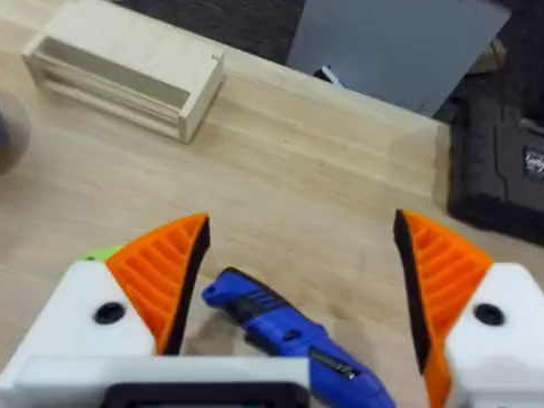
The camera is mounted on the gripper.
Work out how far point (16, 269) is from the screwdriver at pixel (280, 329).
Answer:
25.4 cm
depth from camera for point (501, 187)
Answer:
46.6 cm
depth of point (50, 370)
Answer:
10.1 cm
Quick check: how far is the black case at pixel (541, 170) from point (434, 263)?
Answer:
43.9 cm
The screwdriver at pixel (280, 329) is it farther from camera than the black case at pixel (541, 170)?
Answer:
no
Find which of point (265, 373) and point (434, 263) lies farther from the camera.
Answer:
point (434, 263)
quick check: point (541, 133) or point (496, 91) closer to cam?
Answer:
point (541, 133)
